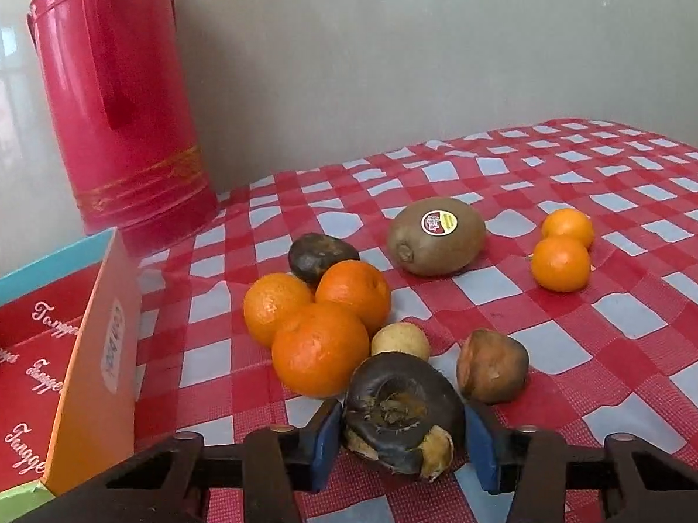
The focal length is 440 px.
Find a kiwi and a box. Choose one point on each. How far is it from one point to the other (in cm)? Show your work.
Kiwi: pixel (438, 234), depth ≈ 23.6 cm
Box: pixel (35, 355), depth ≈ 23.4 cm
Difference in the image plane ≈ 29.8 cm
Depth difference = 23.6 - 23.4 = 0.2 cm
Distance = √(difference in the image plane² + depth difference²) = √(29.8² + 0.2²) = 29.8 cm
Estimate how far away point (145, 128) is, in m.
0.31
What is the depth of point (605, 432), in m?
0.15
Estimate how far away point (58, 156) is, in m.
0.39
